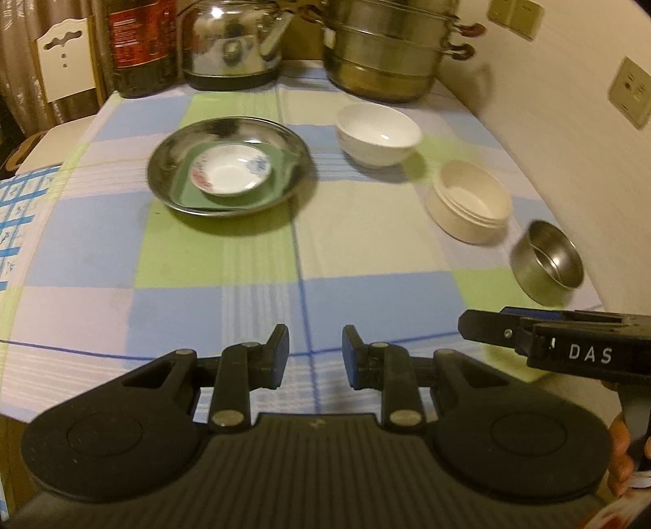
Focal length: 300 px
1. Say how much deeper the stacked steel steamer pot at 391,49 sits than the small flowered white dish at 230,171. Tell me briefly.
Something like 7 cm.
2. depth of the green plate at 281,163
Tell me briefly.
About 40 cm.
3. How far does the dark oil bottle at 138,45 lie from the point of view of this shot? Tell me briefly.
Depth: 41 cm.
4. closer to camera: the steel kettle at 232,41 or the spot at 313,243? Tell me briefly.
The spot at 313,243, I think.
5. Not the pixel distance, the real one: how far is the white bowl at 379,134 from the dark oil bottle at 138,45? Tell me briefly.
I'd say 51 cm.
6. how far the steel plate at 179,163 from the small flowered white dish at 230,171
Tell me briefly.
I'd say 7 cm.
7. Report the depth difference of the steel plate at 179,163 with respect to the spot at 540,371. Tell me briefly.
The gap is 11 cm.
